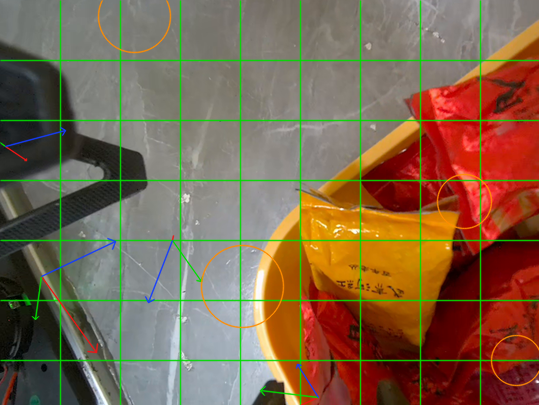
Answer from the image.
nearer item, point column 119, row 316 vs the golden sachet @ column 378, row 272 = golden sachet @ column 378, row 272
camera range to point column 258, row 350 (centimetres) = 20.2
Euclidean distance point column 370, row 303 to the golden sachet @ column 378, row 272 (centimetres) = 1.6
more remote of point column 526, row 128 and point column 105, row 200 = point column 105, row 200
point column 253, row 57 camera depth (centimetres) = 22.6
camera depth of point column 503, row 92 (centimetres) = 9.1
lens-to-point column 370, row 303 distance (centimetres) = 11.2
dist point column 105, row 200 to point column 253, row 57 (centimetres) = 14.0
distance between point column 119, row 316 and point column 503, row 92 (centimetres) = 27.6
